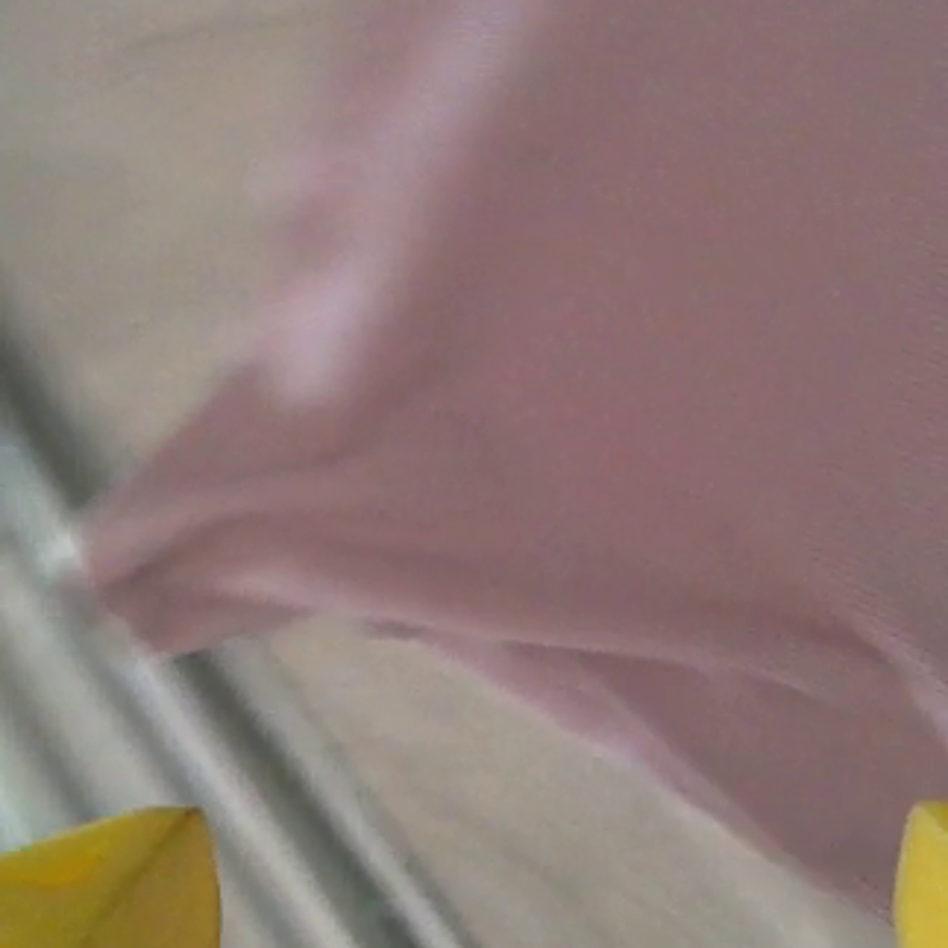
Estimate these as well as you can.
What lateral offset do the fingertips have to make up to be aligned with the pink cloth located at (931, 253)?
right by 0.070 m
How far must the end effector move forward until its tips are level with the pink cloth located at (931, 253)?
0.135 m
